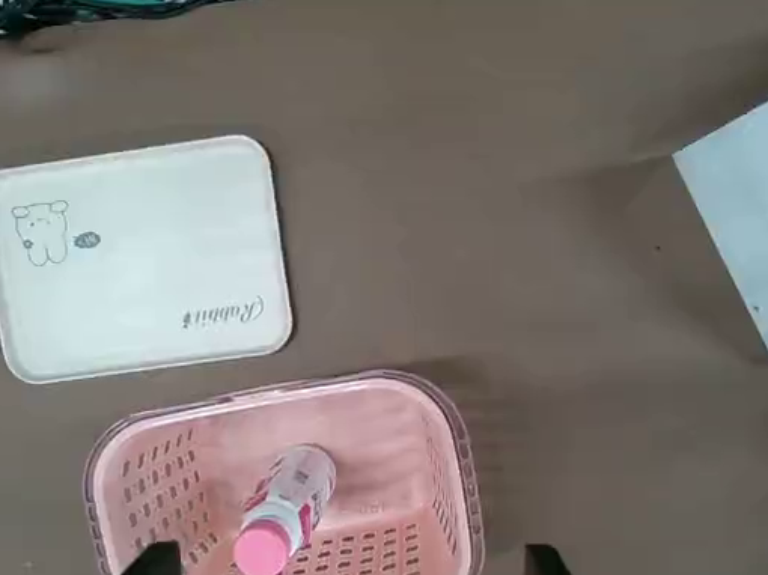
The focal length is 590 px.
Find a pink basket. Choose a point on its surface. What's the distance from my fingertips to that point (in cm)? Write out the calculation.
Where the fingertips would meet: at (357, 553), depth ~ 15.6 cm
Pink basket: at (380, 473), depth ~ 61.3 cm
Ahead = object depth - fingertip depth = 61.3 - 15.6 = 45.7 cm
Right of the fingertips ~ 0.0 cm
Down from the fingertips ~ 6.5 cm
Distance = sqrt(ahead**2 + right**2 + down**2) = sqrt(45.7**2 + 0.0**2 + 6.5**2) = 46.2 cm
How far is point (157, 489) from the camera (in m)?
0.53
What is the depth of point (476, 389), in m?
0.61
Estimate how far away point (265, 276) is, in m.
0.60
